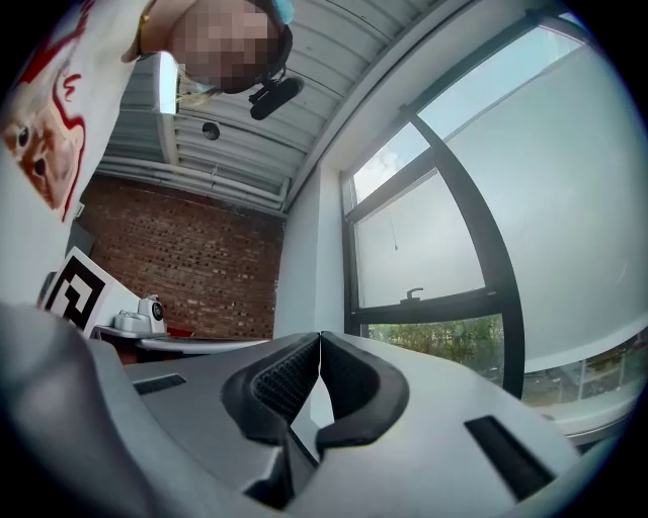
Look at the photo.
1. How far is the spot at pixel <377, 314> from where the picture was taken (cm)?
88.6
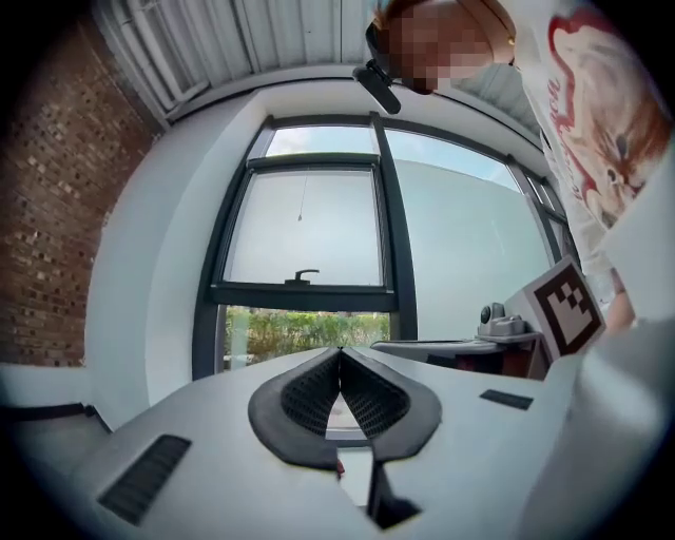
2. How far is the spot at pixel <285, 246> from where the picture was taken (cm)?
75.7
